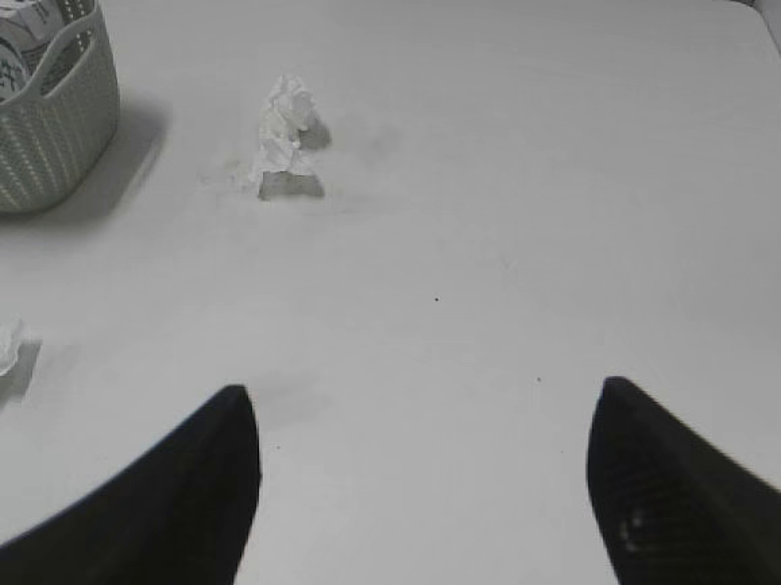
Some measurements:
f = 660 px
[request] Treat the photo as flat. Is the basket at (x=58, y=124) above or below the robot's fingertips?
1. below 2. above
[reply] 2.
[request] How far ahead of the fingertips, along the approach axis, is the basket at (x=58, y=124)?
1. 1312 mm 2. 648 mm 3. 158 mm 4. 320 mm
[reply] 4.
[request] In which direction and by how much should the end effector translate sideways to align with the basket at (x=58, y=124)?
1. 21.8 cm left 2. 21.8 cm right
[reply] 1.
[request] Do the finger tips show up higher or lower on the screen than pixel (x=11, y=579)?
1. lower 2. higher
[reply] 2.
